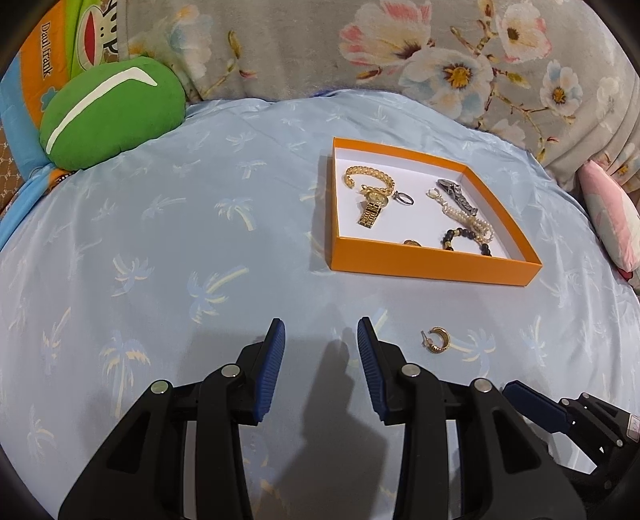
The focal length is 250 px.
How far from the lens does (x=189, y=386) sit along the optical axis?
72mm

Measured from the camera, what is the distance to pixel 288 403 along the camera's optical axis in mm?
110

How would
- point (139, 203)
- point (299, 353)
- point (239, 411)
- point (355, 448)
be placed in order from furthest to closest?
1. point (139, 203)
2. point (299, 353)
3. point (355, 448)
4. point (239, 411)

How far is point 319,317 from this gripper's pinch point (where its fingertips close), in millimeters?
19

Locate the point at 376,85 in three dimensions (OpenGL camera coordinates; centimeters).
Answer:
(12.2, 37.6, -42.3)

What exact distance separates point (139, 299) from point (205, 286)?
0.053m

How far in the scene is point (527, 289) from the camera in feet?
0.603

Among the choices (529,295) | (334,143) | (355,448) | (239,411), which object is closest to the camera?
(239,411)

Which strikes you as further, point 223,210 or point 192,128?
point 192,128

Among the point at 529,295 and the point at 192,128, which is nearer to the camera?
the point at 529,295

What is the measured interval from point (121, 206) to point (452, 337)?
1.128ft

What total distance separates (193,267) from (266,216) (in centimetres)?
8.0

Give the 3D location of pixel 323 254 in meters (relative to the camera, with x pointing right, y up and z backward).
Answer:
(0.003, 0.004, -0.187)

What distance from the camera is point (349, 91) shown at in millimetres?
432

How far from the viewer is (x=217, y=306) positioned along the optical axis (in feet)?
0.477

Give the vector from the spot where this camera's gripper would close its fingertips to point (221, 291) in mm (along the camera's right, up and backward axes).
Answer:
(-66, 13, -23)

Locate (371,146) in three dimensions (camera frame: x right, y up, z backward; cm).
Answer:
(6.9, 15.3, -30.1)

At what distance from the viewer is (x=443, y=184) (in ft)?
0.957

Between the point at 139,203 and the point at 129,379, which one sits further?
the point at 139,203

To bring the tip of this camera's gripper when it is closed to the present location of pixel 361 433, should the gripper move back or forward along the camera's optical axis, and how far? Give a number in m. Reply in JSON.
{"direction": "back", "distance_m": 0.029}

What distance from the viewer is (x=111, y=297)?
133 millimetres

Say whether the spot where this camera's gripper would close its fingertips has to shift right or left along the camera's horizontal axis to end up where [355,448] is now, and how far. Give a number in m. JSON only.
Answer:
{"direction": "right", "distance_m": 0.018}

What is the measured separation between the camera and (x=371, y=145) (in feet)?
0.984

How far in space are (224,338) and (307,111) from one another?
43.6 cm

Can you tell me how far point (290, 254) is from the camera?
0.184 metres

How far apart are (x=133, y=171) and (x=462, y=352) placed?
43.1 cm

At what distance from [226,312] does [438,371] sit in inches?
5.40
